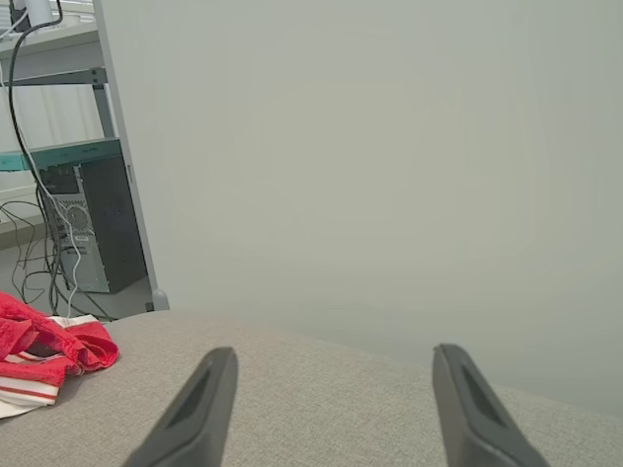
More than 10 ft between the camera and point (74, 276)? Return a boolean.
false
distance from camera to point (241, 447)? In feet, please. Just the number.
1.1
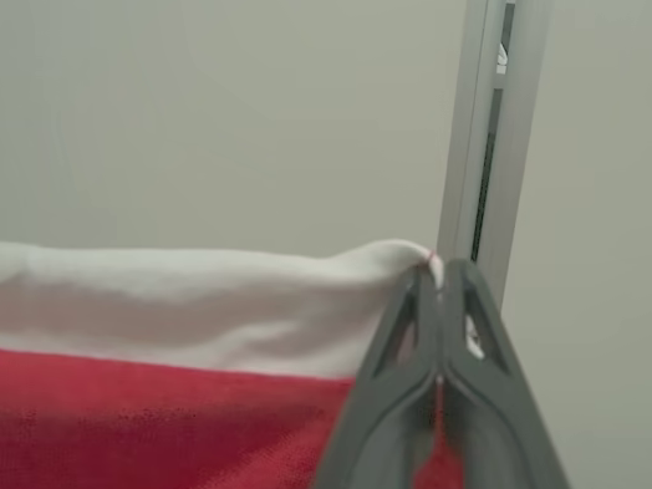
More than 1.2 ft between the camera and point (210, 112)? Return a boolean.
true
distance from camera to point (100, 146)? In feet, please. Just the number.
2.4
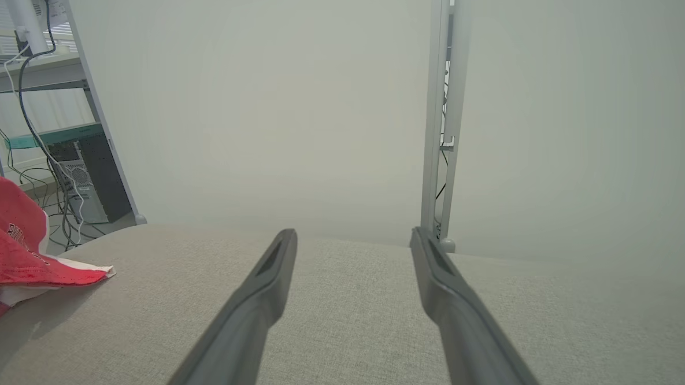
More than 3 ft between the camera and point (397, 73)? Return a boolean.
false
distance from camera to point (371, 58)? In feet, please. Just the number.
2.1
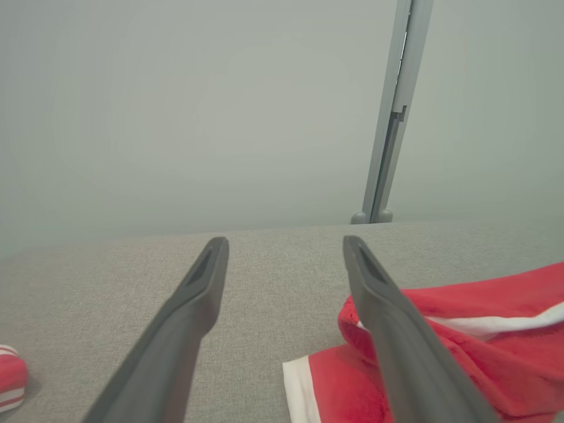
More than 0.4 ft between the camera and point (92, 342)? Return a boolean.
true
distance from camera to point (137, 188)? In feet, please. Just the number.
2.1
